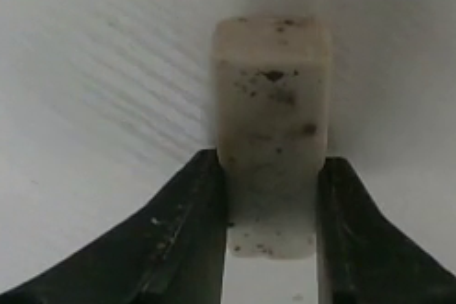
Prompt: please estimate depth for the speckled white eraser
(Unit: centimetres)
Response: 12.5 cm

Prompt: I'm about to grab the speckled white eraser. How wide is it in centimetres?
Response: 2.0 cm

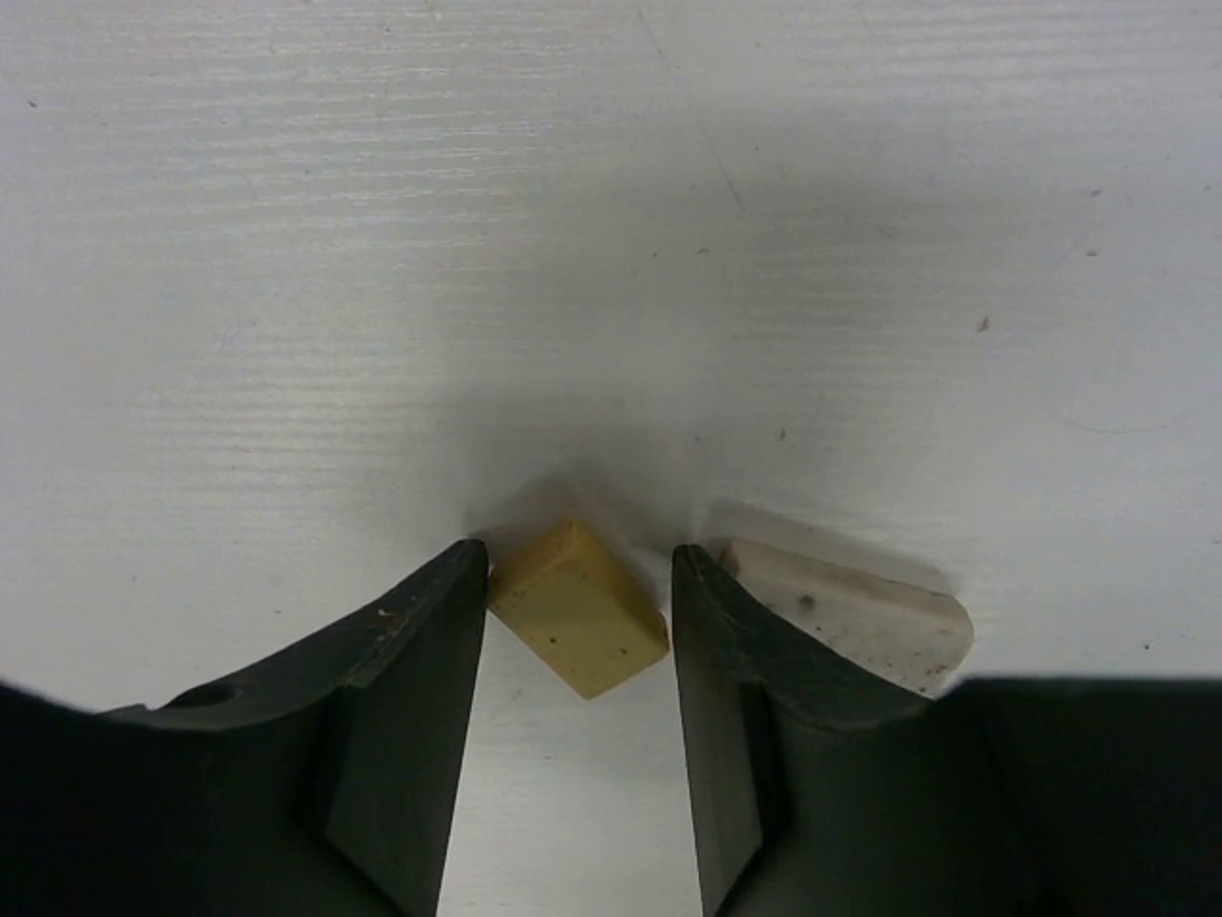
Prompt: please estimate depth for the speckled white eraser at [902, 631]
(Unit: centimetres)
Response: 15.0 cm

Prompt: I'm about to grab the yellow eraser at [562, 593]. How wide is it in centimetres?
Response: 2.3 cm

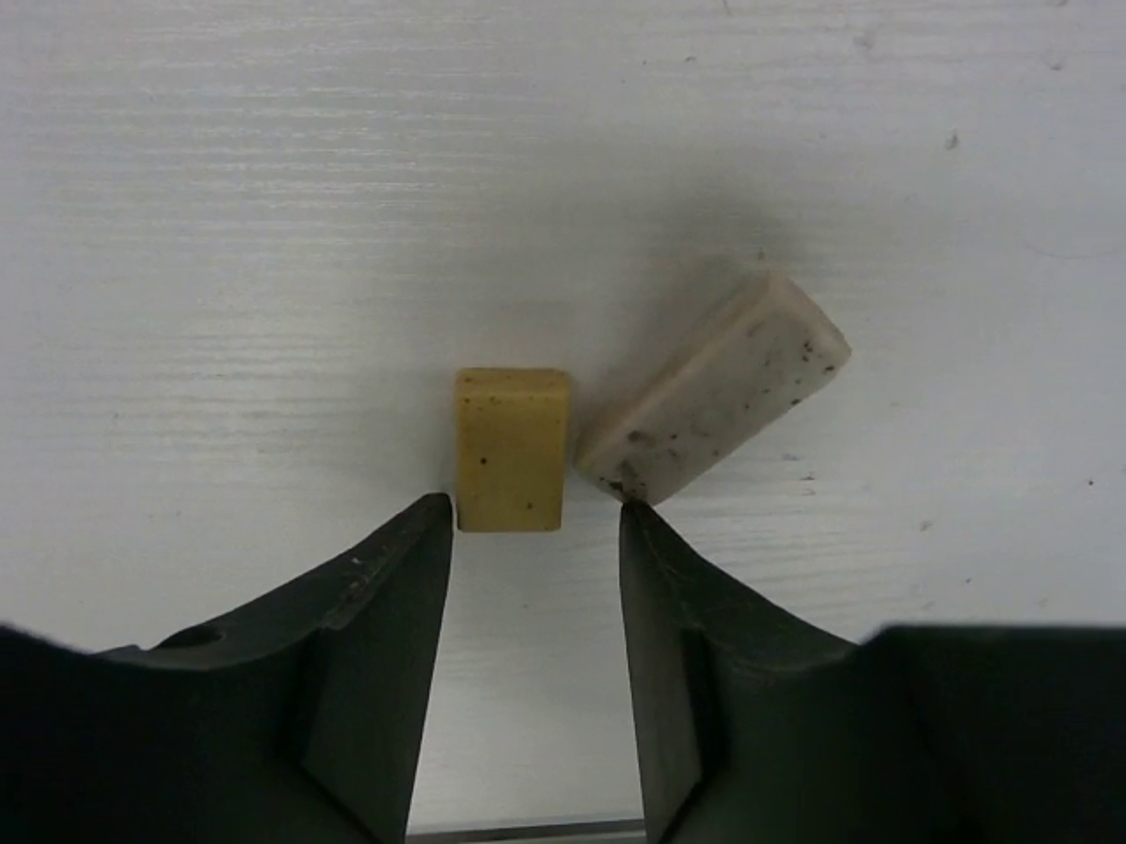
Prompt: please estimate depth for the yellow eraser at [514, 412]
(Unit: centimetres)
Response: 13.1 cm

